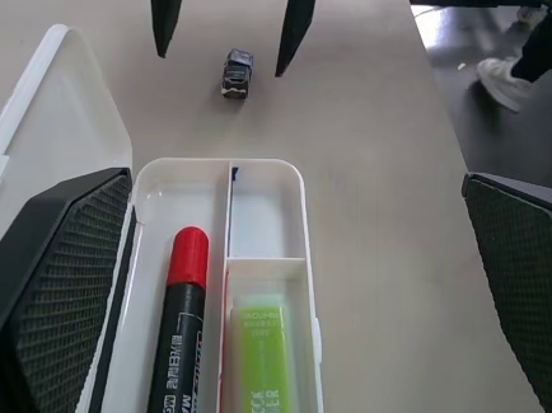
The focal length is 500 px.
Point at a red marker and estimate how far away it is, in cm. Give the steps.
Location: (176, 379)
Endpoints: (158, 339), (201, 343)
Size in pixels = sqrt((201 - 158)**2 + (343 - 339)**2) = 43 px
Real size ~ 1.6 cm
Depth = focal length * real size / size in pixels = 500 * 1.6 / 43 = 18.6 cm
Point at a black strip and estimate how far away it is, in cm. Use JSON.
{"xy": [96, 403], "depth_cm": 17.6}
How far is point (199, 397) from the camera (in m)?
0.179
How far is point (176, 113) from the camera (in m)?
0.288
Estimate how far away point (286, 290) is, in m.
0.206
